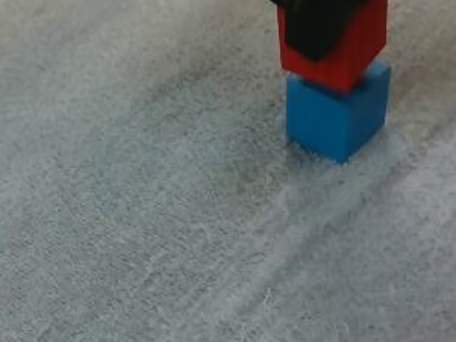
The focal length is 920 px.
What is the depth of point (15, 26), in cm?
54.7
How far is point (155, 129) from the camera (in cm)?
49.1
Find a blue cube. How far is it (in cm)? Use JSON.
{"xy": [331, 123], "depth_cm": 45.7}
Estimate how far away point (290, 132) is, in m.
0.478
